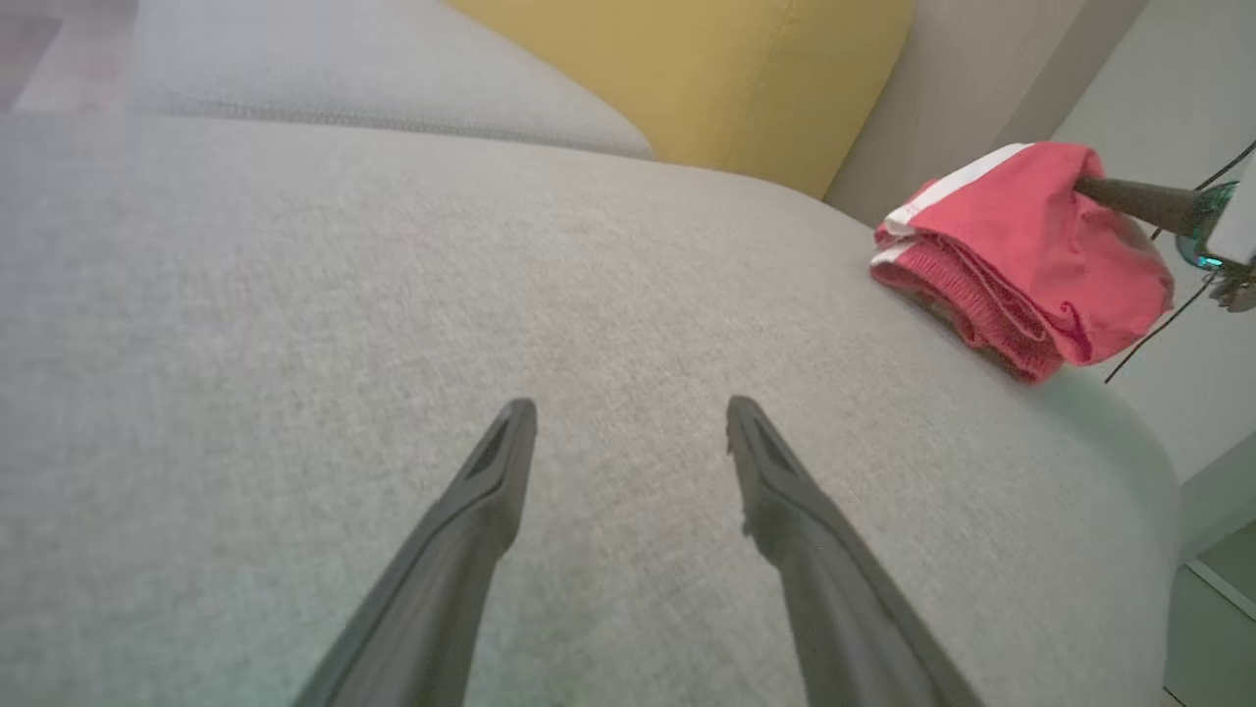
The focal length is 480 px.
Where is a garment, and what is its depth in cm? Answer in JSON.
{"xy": [1020, 264], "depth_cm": 28.4}
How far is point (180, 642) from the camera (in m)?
0.08
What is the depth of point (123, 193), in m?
0.16
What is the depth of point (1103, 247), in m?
0.29
